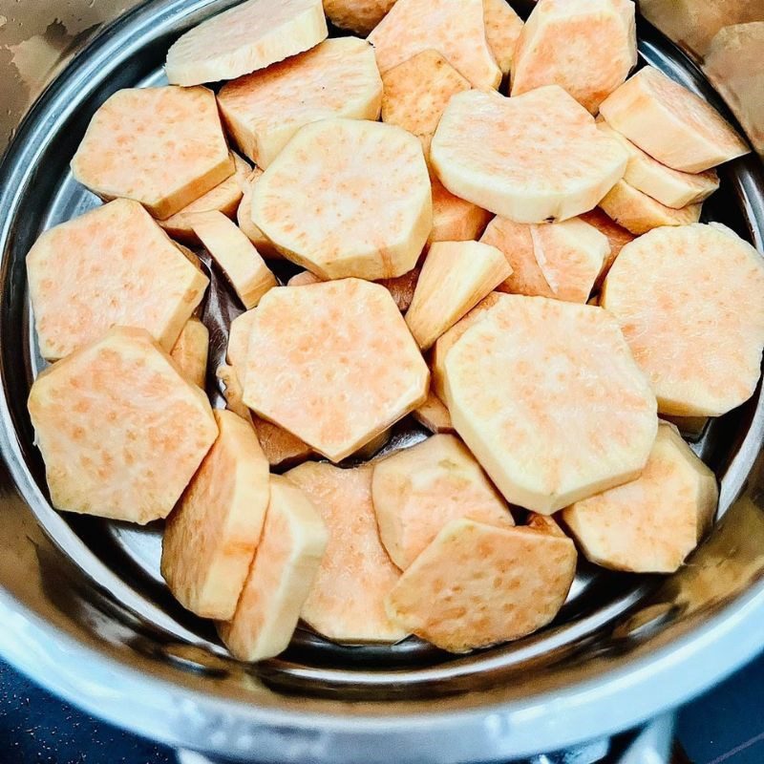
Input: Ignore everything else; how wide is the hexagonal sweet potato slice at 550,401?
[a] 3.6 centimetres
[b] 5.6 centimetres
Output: b
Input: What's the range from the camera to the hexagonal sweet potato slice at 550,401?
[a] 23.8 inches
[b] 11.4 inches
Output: b
